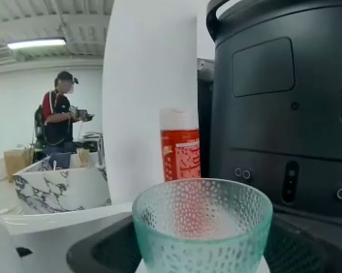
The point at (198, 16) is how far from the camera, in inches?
I'd say 14.9in.
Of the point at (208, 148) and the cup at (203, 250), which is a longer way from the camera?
The point at (208, 148) is more distant.
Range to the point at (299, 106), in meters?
Somewhere near 0.212m.
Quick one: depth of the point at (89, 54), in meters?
Roughly 3.280m from the viewpoint.
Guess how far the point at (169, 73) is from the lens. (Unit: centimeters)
Roughly 36.5cm from the viewpoint.
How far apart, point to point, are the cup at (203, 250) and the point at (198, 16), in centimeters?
Just about 54.1cm.
